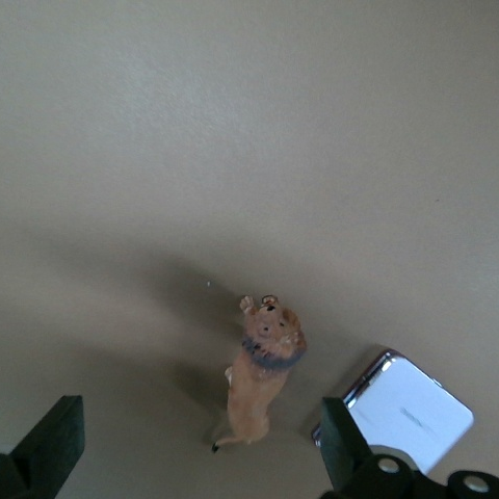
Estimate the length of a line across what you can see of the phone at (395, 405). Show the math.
Actual size ≈ 8.5 cm
Opposite edges: (361, 376), (447, 451)
Size in pixels = √((447 − 361)² + (451 − 376)²) = 114 px
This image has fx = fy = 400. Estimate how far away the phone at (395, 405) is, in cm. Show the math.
Distance = focal length × actual size / size in pixels = 400 × 8.5 / 114 = 29.8 cm
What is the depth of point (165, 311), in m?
0.272
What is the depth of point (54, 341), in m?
0.273
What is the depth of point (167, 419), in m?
0.285
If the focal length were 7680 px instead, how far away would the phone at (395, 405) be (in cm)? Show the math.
Distance = focal length × actual size / size in pixels = 7680 × 8.5 / 114 = 572.6 cm
